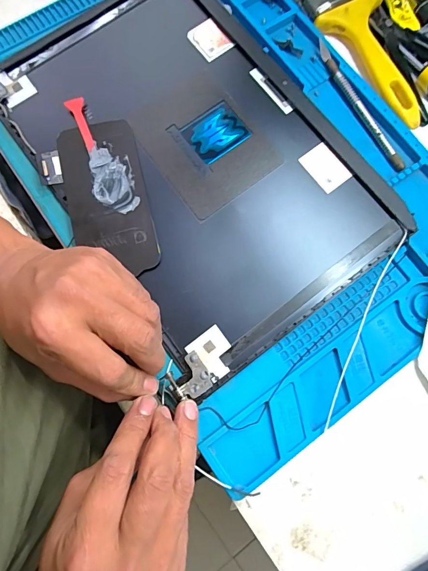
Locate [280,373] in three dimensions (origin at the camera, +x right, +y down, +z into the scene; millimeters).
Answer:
(55, 72, 285)

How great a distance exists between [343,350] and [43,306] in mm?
227

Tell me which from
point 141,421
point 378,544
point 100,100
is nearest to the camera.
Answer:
point 141,421

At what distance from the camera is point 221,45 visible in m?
0.342

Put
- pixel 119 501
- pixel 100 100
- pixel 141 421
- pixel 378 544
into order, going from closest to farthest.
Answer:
pixel 119 501 < pixel 141 421 < pixel 378 544 < pixel 100 100

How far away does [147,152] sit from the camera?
0.318 metres

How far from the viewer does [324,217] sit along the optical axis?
309mm

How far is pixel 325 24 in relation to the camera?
34.8cm

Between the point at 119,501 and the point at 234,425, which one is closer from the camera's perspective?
the point at 119,501

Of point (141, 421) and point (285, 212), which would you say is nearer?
point (141, 421)

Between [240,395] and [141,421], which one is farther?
[240,395]

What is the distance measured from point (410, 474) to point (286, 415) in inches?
4.27

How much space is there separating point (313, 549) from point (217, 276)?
0.724ft

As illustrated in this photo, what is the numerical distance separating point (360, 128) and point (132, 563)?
0.380 m

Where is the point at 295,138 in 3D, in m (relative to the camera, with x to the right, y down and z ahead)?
(0.075, -0.135, 0.321)

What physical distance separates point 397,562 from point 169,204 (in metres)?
0.331

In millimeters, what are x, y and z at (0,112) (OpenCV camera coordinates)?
(-201, -163, 329)

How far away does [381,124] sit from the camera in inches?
13.06

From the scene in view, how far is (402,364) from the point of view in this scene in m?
0.288

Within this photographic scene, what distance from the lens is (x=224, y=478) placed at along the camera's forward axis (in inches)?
10.44

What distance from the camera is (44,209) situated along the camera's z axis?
12.19 inches

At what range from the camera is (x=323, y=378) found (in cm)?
28.6

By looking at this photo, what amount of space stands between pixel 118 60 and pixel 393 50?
273 mm
